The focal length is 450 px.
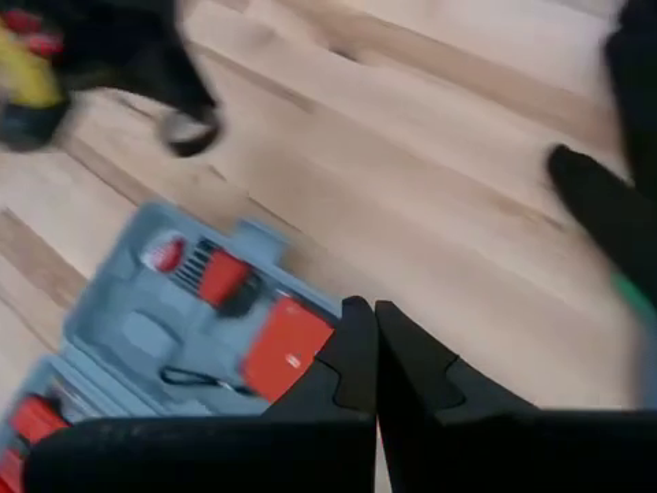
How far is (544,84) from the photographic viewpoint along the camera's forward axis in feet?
1.013

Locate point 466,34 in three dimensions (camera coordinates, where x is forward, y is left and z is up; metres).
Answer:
(0.337, -0.105, 0.162)

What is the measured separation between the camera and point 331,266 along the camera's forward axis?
0.312 metres

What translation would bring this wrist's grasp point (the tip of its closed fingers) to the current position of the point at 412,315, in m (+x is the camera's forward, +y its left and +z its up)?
(0.178, -0.042, -0.026)

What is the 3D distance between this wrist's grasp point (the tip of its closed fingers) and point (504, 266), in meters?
0.199

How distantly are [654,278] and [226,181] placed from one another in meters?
0.295

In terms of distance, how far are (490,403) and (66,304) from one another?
1.253 feet

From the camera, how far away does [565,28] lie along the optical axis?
1.037ft

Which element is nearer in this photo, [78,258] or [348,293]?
[348,293]

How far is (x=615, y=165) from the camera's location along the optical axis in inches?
11.01

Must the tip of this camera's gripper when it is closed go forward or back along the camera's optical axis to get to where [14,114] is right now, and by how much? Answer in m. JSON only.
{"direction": "forward", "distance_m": 0.094}

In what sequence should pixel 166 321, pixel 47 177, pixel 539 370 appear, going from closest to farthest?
pixel 539 370 < pixel 166 321 < pixel 47 177

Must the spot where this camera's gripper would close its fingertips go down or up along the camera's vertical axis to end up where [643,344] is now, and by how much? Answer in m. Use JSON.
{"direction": "down", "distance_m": 0.036}

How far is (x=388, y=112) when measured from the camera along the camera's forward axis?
0.335 meters

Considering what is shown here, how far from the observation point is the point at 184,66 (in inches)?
10.91

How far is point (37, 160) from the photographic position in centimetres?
41.8

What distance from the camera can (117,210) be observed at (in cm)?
37.6

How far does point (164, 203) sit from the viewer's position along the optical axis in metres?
0.365

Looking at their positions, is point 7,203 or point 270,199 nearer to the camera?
point 270,199

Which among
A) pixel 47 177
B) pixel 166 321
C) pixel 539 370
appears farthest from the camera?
pixel 47 177

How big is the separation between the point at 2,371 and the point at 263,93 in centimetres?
30.9

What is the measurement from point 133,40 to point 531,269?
270mm

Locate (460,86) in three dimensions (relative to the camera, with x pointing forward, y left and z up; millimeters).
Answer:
(325, -97, 117)

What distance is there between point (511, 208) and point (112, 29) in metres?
0.258

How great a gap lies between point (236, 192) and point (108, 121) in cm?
15.9

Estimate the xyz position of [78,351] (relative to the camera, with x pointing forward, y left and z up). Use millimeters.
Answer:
(314, 176, -74)

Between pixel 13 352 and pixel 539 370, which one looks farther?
pixel 13 352
